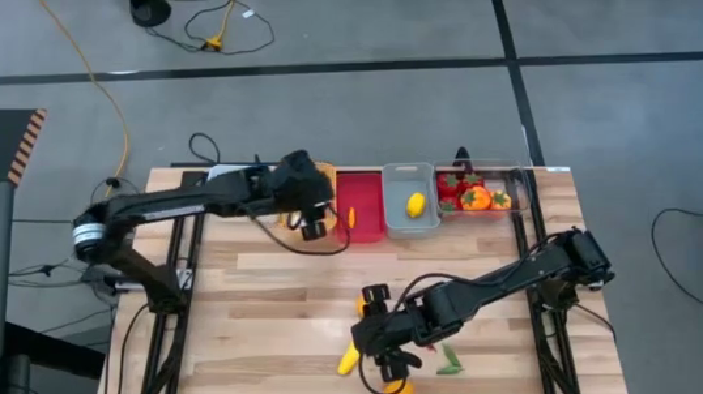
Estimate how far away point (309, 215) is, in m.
0.855
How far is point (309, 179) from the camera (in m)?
0.719
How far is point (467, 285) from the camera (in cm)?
64.9
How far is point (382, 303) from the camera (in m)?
0.798
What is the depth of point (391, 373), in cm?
75.2
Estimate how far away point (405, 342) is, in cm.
67.0
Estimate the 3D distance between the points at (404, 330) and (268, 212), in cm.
32.1
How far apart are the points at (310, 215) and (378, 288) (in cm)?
20.7
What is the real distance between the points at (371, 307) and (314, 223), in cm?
20.2
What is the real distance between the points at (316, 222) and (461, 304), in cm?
33.9
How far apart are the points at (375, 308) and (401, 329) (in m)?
0.143
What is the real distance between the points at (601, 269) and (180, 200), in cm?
68.9
